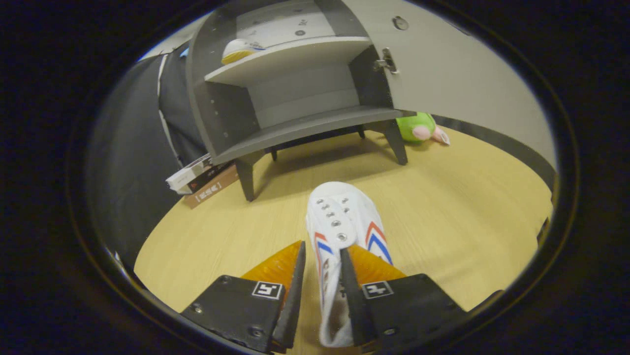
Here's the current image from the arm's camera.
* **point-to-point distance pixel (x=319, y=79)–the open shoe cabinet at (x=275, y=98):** 0.15 m.
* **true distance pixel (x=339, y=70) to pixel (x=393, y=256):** 0.52 m.
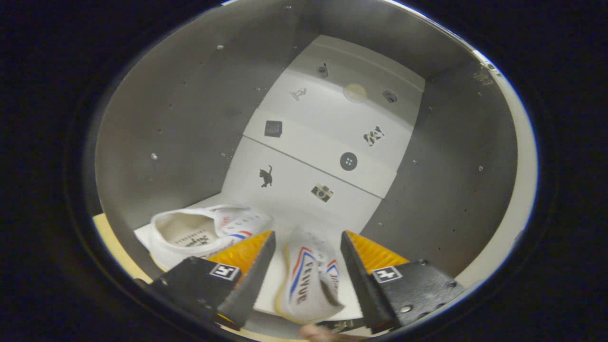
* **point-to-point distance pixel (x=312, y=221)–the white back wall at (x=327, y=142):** 0.19 m.
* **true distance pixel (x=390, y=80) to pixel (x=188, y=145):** 0.46 m.
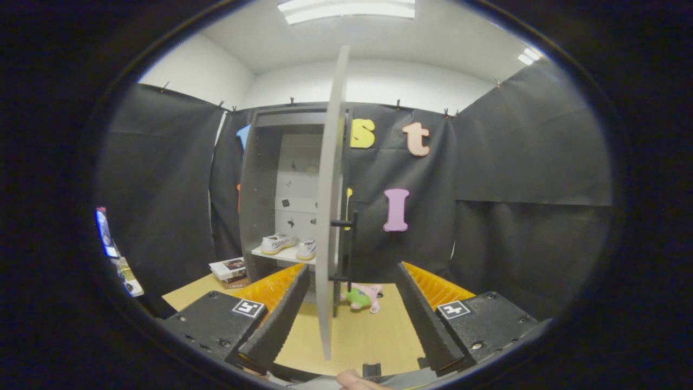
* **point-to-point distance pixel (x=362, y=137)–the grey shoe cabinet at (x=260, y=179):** 0.71 m.
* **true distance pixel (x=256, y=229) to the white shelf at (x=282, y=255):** 0.17 m.
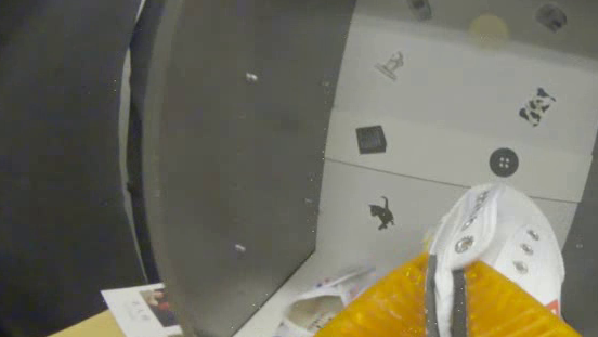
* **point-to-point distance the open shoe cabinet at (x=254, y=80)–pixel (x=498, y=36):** 0.30 m.
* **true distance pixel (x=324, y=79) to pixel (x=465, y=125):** 0.18 m.
